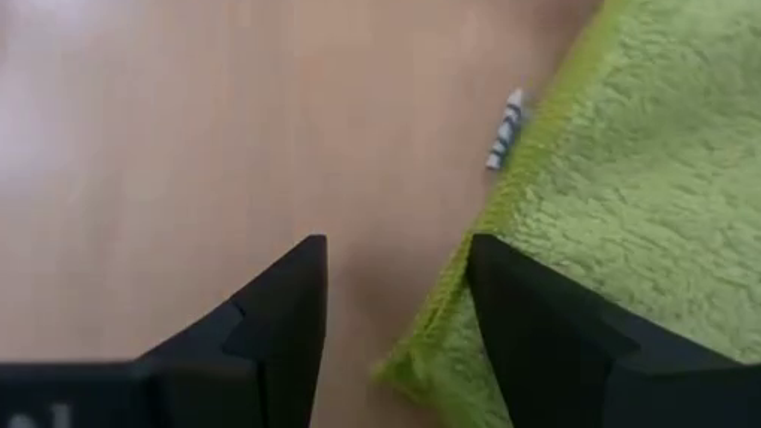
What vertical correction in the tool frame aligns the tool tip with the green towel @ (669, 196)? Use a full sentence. In the tool frame, the green towel's up/down displacement from the approach line is 1.4cm up.
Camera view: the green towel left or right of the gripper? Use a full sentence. The green towel lies to the gripper's right.
